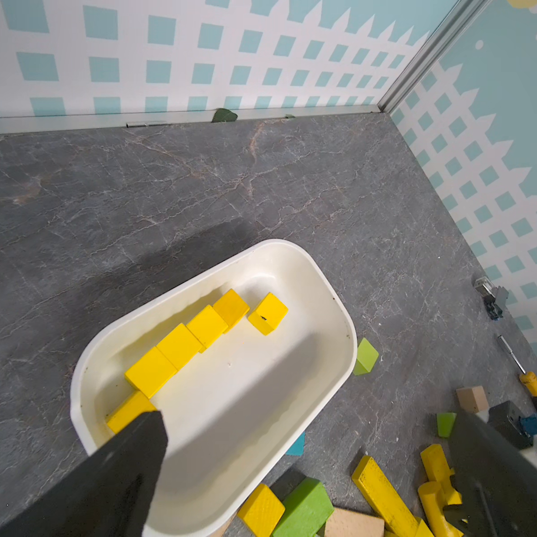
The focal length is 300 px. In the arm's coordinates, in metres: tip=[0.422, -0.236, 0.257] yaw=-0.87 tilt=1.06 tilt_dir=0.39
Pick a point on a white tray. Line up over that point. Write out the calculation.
White tray: pixel (252, 390)
Going straight down, the gripper lands at: (184, 436)
Gap right in the image ~ 0.062 m
Gap up in the image ~ 0.041 m
Image right, in the arm's axes = (cos(yaw), sin(yaw)) = (cos(-0.87), sin(-0.87)) = (0.645, -0.764)
Image up, in the arm's axes = (-sin(yaw), cos(yaw)) = (0.764, 0.645)
Move = gap right * image right + gap up * image up = 0.062 * (0.645, -0.764) + 0.041 * (0.764, 0.645) = (0.071, -0.021) m
New position = tip + move = (0.422, -0.236) + (0.071, -0.021) = (0.493, -0.257) m
Distance to move = sqrt(0.071**2 + (-0.021)**2) = 0.074 m
Lined up before moving (within 0.02 m)? 0.074 >= 0.02, so no
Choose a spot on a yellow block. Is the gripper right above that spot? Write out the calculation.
Yellow block: pixel (261, 511)
Going straight down, the gripper lands at: (184, 436)
Gap right in the image ~ 0.069 m
Gap up in the image ~ -0.054 m
Image right, in the arm's axes = (cos(yaw), sin(yaw)) = (cos(-0.87), sin(-0.87)) = (0.645, -0.764)
Image up, in the arm's axes = (-sin(yaw), cos(yaw)) = (0.764, 0.645)
Move = gap right * image right + gap up * image up = 0.069 * (0.645, -0.764) + (-0.054) * (0.764, 0.645) = (0.003, -0.088) m
New position = tip + move = (0.422, -0.236) + (0.003, -0.088) = (0.425, -0.324) m
Distance to move = sqrt(0.003**2 + (-0.088)**2) = 0.088 m
Lined up (within 0.02 m)? 0.088 >= 0.02, so no
